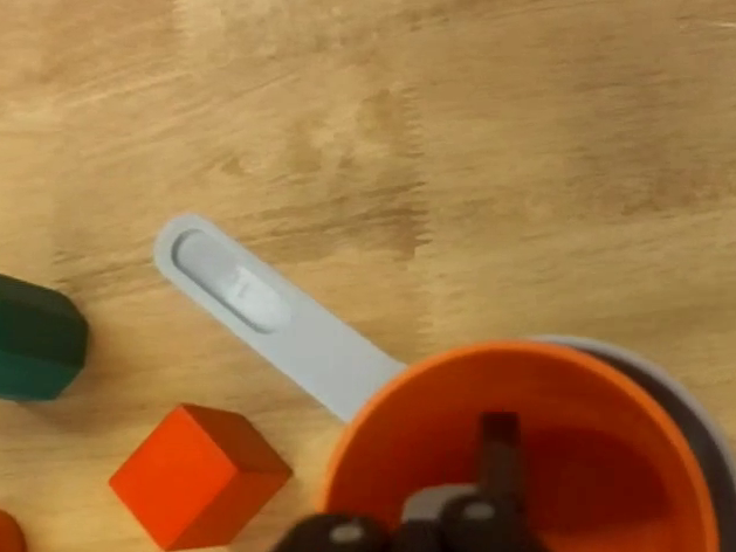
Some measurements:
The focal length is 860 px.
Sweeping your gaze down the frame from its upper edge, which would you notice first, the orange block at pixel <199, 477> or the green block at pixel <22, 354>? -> the green block
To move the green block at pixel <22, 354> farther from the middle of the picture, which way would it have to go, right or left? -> left
